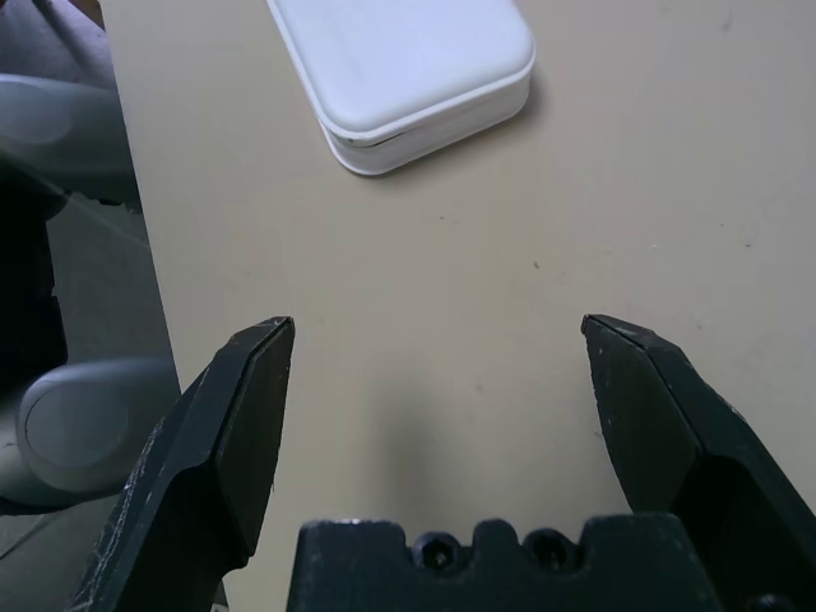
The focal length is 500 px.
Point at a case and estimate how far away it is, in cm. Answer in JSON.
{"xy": [408, 70], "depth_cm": 19.0}
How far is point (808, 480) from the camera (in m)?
0.163
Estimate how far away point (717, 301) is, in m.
0.180
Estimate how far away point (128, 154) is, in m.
0.414
